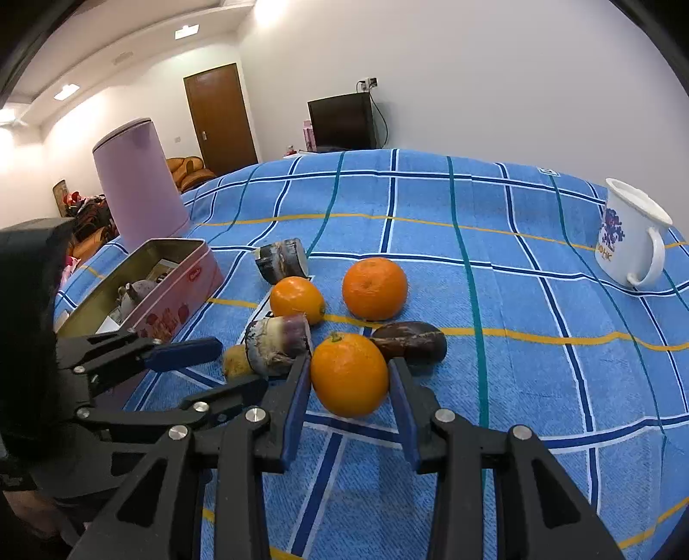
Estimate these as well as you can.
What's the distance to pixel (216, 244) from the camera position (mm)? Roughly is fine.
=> 313
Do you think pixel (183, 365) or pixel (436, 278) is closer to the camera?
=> pixel (183, 365)
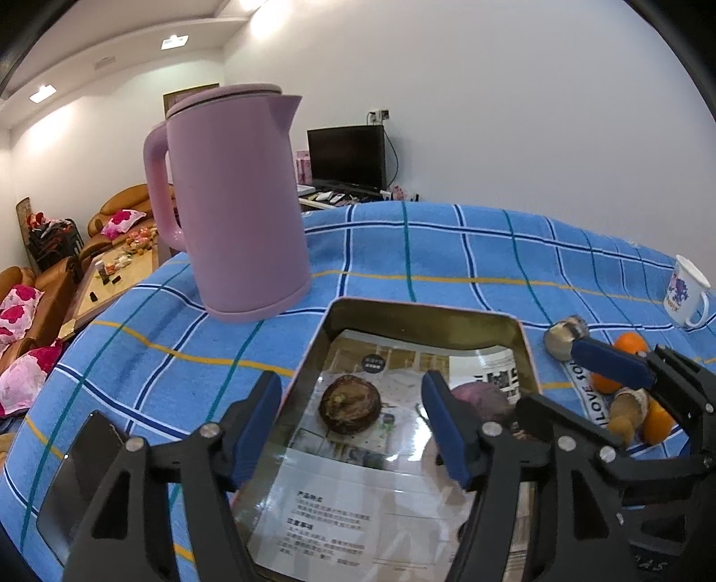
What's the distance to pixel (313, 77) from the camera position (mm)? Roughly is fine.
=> 1699
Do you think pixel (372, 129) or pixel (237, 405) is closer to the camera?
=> pixel (237, 405)
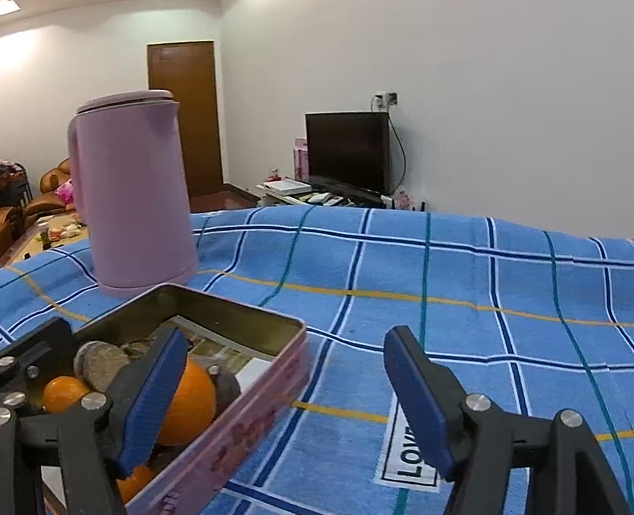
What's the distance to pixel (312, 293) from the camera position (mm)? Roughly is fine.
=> 371
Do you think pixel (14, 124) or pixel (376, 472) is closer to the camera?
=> pixel (376, 472)
